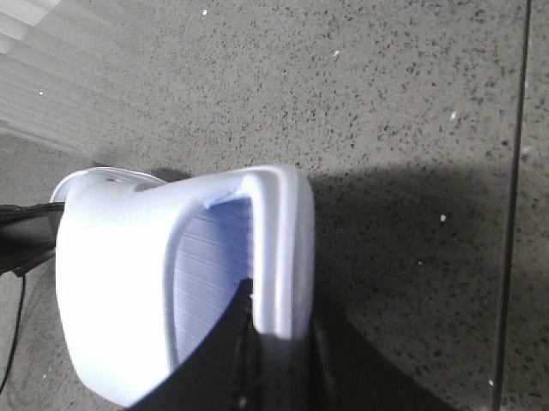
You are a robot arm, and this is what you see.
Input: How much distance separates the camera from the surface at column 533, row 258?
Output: Approximately 14.7 centimetres.
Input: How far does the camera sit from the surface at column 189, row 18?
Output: It's roughly 38.4 centimetres from the lens.
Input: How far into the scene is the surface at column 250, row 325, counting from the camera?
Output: Looks like 8.8 centimetres.
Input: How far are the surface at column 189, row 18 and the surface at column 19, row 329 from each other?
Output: About 38.5 centimetres apart.
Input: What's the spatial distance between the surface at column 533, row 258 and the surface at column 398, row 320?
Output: Somewhere around 5.5 centimetres.
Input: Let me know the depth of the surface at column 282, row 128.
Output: The depth is 25.5 centimetres.
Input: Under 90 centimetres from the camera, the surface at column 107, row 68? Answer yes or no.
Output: Yes
